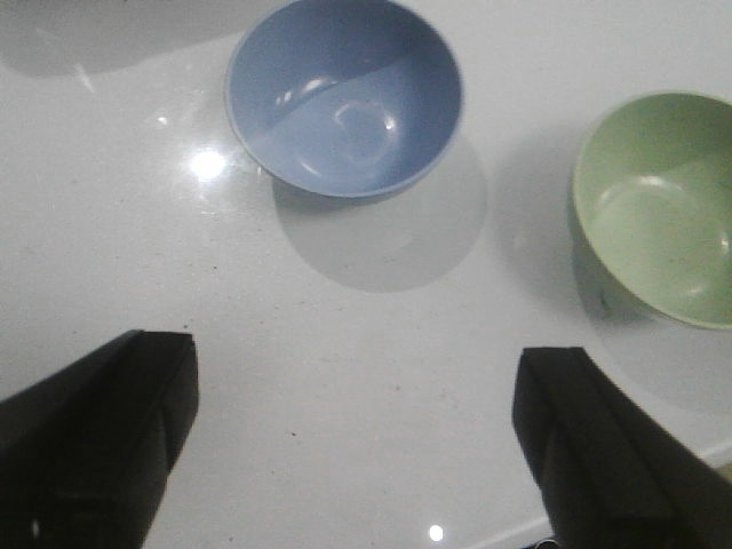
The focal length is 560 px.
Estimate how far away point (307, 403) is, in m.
0.315
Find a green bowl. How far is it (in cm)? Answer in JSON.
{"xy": [652, 183], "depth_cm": 36.0}
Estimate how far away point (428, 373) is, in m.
0.321
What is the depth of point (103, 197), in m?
0.354
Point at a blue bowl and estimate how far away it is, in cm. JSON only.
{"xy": [344, 92], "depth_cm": 37.4}
